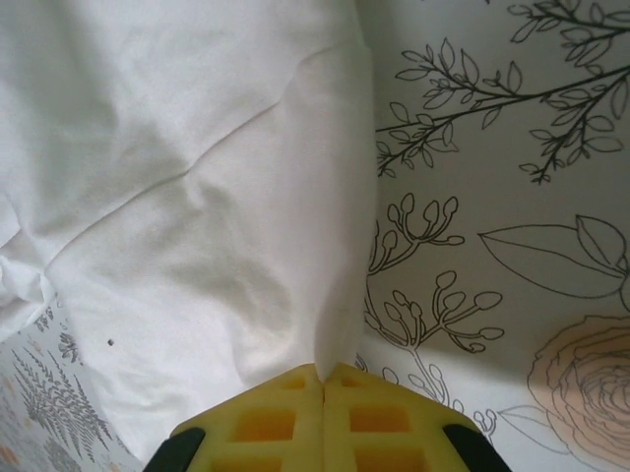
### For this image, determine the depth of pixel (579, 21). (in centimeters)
6.1 centimeters

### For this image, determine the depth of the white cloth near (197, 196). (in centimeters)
10.9 centimeters

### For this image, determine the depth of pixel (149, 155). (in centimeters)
11.4 centimeters

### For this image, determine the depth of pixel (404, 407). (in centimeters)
7.0 centimeters

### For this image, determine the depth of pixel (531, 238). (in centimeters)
7.6 centimeters

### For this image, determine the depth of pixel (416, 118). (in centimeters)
7.9 centimeters

